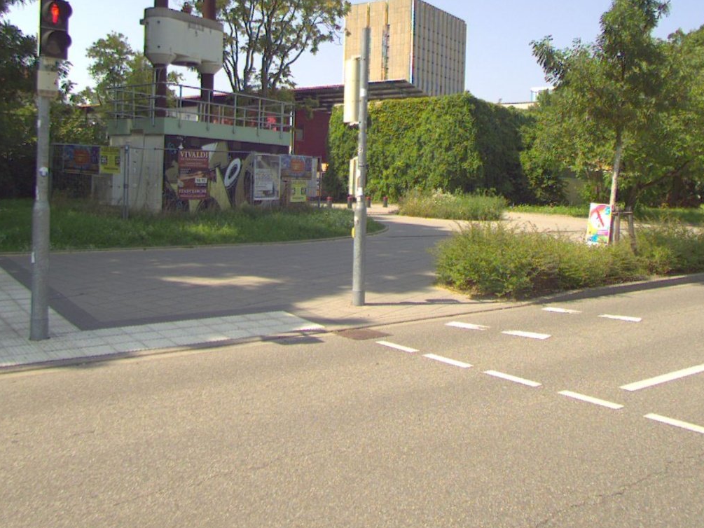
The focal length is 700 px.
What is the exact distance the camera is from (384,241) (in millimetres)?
16229

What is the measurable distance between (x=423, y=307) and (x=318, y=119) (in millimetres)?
58628

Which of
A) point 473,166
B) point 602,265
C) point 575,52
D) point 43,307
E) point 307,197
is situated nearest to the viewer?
point 43,307

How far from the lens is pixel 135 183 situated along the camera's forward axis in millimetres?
18060

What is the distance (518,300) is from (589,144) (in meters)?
22.8

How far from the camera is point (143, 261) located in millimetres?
11355

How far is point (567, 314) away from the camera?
899 centimetres

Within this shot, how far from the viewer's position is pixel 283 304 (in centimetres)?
889

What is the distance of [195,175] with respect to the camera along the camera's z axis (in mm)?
16862

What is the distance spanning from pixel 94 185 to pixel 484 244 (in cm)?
1167

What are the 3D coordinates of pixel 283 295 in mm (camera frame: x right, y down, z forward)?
(-939, 407, 9400)

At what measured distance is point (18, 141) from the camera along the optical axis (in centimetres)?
2279

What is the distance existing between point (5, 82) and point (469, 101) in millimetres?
26475

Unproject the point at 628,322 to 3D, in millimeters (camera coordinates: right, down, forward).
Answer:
(3258, 647, 8593)

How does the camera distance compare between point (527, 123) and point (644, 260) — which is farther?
point (527, 123)

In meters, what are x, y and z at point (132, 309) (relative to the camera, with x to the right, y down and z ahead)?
(-2.56, 0.50, 8.01)

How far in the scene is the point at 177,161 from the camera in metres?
17.3

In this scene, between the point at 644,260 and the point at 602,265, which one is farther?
the point at 644,260

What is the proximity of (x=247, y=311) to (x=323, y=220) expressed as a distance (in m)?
9.89

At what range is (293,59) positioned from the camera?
4280 centimetres

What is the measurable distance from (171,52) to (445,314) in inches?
733

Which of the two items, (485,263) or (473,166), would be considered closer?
(485,263)

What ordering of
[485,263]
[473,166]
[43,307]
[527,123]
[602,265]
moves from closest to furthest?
[43,307] → [485,263] → [602,265] → [473,166] → [527,123]
